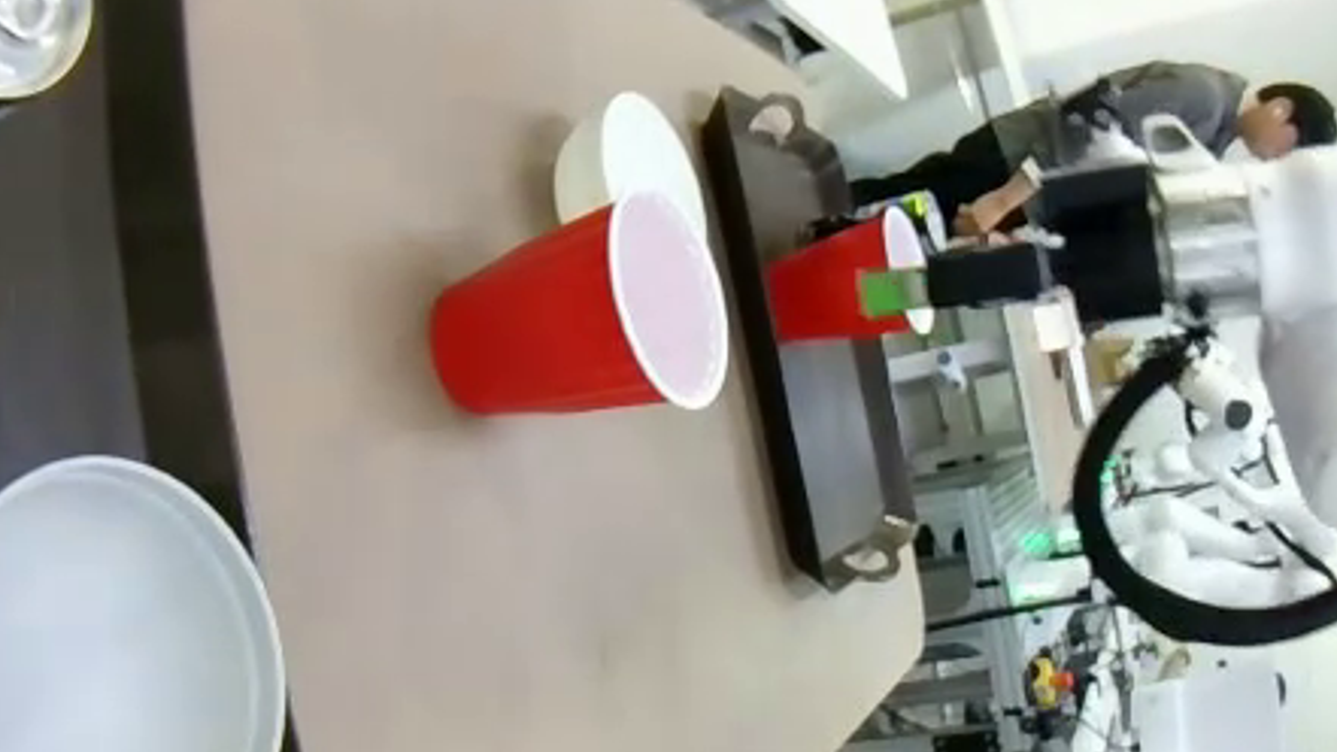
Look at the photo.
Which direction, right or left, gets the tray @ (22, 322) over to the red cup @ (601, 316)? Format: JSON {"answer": "right"}
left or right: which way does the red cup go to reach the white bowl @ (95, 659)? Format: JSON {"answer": "left"}
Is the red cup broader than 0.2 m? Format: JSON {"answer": false}
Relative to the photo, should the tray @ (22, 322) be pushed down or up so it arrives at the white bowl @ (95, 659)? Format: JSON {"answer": "down"}
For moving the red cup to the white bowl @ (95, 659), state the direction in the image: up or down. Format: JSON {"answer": "down"}
